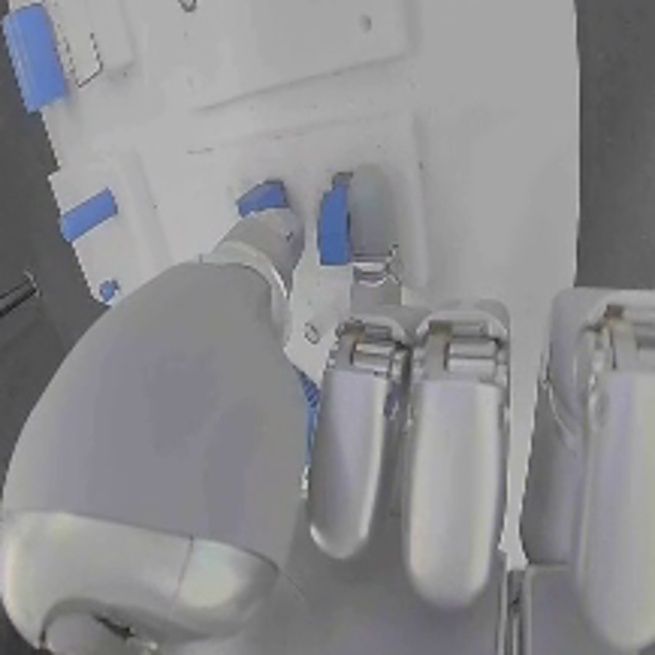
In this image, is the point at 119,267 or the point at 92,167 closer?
the point at 92,167

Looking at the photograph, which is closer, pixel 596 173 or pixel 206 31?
pixel 596 173

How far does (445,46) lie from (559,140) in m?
0.041

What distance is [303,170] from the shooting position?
0.151m

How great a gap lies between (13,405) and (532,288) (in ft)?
4.091

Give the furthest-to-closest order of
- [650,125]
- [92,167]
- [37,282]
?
[37,282], [92,167], [650,125]

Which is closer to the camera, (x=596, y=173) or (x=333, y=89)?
(x=596, y=173)

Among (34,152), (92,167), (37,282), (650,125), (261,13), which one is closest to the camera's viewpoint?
(650,125)

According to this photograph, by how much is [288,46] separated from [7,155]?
0.505m

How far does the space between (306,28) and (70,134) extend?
243 millimetres

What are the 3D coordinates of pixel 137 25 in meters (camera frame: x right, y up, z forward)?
(-0.097, 0.123, 0.170)

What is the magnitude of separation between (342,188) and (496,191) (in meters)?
0.052

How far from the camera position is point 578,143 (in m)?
0.103

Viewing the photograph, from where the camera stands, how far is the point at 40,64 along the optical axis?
0.694 feet

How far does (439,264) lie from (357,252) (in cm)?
3.3

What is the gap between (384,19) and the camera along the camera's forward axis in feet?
0.352

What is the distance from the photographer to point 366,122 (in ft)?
0.421

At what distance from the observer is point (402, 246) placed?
142 millimetres

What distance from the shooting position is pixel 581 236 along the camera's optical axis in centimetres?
12.0

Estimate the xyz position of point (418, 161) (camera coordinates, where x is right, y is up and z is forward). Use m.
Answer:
(0.031, 0.044, 0.129)

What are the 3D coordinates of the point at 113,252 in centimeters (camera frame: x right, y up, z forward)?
(-15.9, 4.3, 27.5)

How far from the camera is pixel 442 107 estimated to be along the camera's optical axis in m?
0.119

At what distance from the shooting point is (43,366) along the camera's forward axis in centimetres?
99.7
